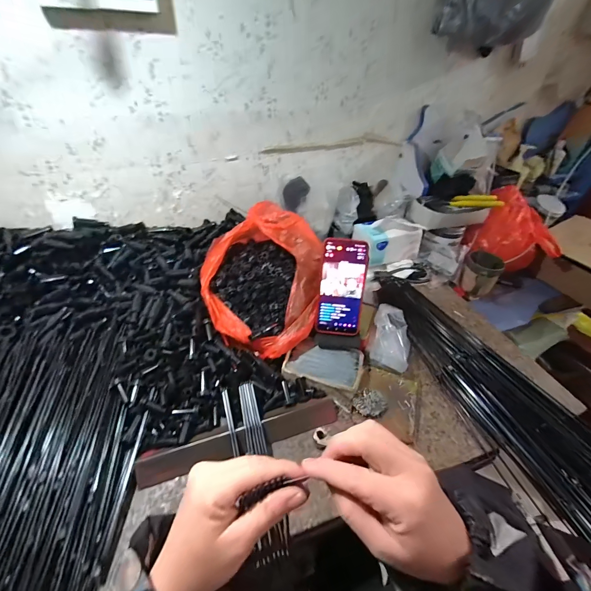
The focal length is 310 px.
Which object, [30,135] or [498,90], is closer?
[30,135]

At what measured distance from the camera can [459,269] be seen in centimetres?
79.5

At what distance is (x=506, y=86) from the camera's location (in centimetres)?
83.6

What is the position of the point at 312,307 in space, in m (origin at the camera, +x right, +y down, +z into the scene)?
(0.029, 0.021, 0.539)

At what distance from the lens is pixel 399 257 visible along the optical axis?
30.56 inches

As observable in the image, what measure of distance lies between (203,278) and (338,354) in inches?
10.79

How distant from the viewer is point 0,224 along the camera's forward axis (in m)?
0.633

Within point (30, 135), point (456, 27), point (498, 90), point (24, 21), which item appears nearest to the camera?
point (24, 21)

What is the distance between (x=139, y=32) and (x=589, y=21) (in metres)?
1.154

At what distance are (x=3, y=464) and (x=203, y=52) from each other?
2.311ft

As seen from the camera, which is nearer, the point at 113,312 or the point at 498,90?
the point at 113,312

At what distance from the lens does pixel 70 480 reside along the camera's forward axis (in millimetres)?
371

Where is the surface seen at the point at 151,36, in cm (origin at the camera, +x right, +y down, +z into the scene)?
(-24.7, -44.7, 52.9)

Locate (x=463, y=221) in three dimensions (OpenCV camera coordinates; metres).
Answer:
(0.463, -0.203, 0.845)

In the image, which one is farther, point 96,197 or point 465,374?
point 96,197

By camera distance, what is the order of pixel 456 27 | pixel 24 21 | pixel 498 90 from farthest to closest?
1. pixel 498 90
2. pixel 456 27
3. pixel 24 21

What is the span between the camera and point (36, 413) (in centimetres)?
41.4

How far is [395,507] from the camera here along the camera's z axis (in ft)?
0.634

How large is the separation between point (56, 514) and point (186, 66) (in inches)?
28.17

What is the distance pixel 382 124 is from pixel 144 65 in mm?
541

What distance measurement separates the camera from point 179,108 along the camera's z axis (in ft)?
2.014

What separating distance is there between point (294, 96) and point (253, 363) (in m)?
0.578

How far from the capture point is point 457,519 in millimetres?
222
